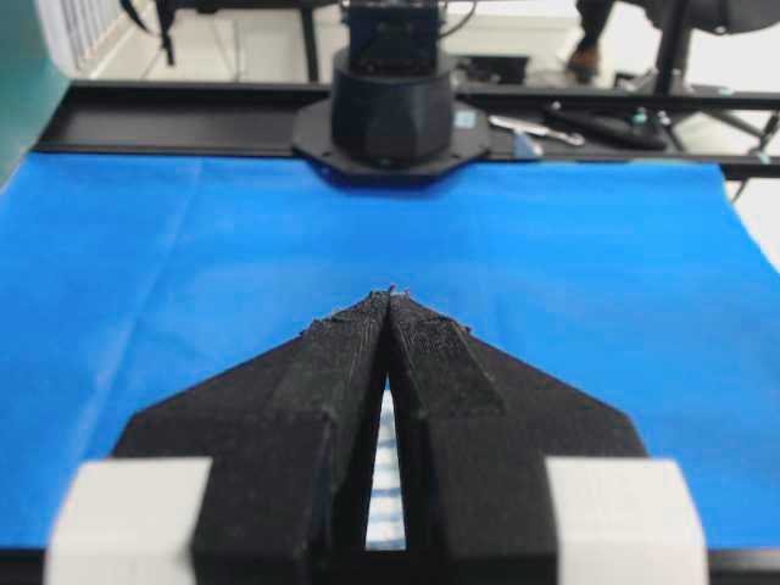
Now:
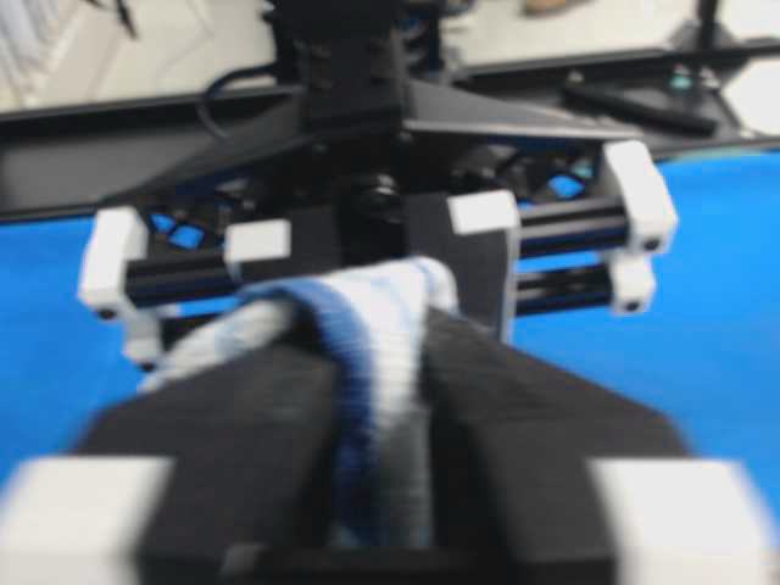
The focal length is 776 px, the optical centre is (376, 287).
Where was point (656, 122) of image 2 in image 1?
[617, 141]
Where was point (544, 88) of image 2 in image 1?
[530, 110]
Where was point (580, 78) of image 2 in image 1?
[559, 106]
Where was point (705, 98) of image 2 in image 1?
[658, 130]
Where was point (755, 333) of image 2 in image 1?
[669, 275]
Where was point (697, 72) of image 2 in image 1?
[655, 113]
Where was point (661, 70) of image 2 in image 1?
[626, 108]
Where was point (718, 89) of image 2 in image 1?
[670, 125]
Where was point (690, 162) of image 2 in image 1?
[638, 168]
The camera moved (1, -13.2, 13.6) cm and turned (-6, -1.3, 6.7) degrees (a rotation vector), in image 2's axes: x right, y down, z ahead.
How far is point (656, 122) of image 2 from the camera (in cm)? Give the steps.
Same point in image 1: (617, 141)
Lens distortion: small
With the camera's turn undone = (617, 141) rotated by (6, 1.3, -6.7) degrees = (619, 24)
Shift in y = 24 - 122 = -98 px
Pixels from centre = 24 - 287 = -263 px
Depth = (focal length × move down - pixels from centre × move ahead) / shift = (776 × (-13.2) - (-263) × 13.6) / (-98) = (-10243.2 - (-3576.8)) / (-98) = -6666.4 / (-98) = 68.0 cm
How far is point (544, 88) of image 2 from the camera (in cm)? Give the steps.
Same point in image 1: (530, 110)
Lens distortion: small
With the camera's turn undone = (530, 110) rotated by (6, 1.3, -6.7) degrees = (526, 3)
Shift in y = 3 - 88 = -85 px
Pixels from centre = 3 - 287 = -284 px
Depth = (focal length × move down - pixels from centre × move ahead) / shift = (776 × (-13.2) - (-284) × 13.6) / (-85) = (-10243.2 - (-3862.4)) / (-85) = -6380.8 / (-85) = 75.1 cm
